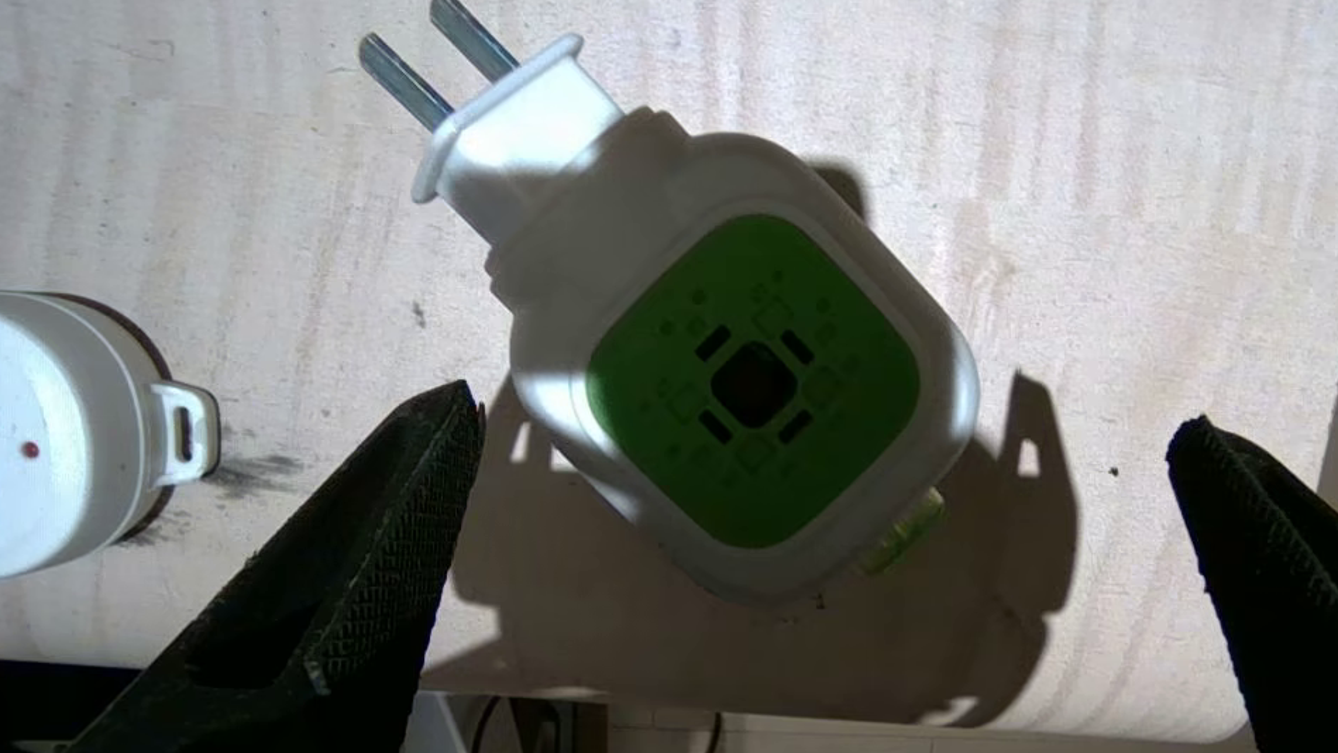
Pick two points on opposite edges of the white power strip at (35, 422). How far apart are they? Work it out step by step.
True size ≈ 5.4 cm
Opposite edges: (35, 292), (35, 570)
Size in pixels = 570 - 292 = 278 px
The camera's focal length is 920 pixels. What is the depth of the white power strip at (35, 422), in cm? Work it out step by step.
Depth = focal length * true size / size in pixels = 920 * 5.4 / 278 = 17.9 cm
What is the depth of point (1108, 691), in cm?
23.0
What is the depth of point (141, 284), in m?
0.197
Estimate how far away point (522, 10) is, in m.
0.189
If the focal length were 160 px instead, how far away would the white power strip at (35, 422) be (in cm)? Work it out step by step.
Depth = focal length * true size / size in pixels = 160 * 5.4 / 278 = 3.1 cm
